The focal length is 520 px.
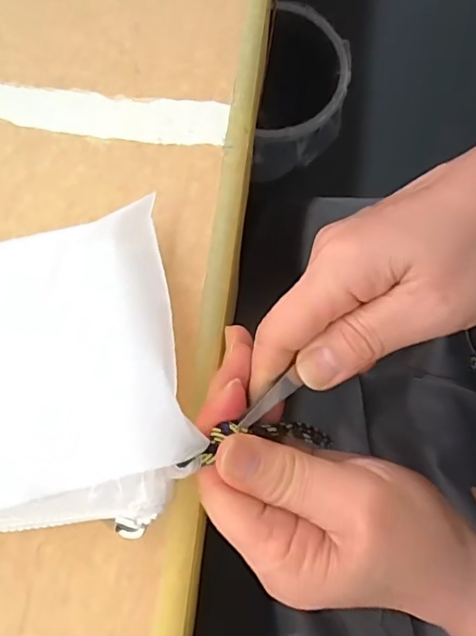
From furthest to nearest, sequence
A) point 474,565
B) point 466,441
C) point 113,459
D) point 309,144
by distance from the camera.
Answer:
point 309,144 → point 466,441 → point 474,565 → point 113,459

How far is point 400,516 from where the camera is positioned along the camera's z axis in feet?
0.714

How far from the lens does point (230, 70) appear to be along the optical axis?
11.23 inches

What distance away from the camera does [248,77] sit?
11.26 inches

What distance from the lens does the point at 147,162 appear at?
277 millimetres

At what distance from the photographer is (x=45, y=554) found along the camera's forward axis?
245 mm

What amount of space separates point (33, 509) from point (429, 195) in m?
0.203

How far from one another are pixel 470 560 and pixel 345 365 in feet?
0.284

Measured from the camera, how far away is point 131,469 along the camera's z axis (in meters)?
0.210

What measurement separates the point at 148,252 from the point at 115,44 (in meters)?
0.154

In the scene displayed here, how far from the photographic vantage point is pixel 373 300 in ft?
0.713

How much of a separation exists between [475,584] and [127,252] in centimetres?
19.3

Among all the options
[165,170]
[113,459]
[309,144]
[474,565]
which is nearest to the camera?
[113,459]

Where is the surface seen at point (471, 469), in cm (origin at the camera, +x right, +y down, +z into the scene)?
(14.5, 9.0, 36.2)

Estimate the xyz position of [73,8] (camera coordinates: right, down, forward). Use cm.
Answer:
(-10.5, -19.7, 29.5)

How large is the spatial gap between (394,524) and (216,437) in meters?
0.073

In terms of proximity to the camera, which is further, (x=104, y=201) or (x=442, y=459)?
(x=442, y=459)

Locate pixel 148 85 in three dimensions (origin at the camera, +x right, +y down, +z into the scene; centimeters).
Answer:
(-5.3, -13.8, 28.4)

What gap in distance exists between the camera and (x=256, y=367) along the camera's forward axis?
233mm

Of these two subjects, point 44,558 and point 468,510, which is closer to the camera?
point 44,558

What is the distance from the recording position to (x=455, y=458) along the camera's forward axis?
37.1 cm

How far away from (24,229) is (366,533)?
0.213 meters
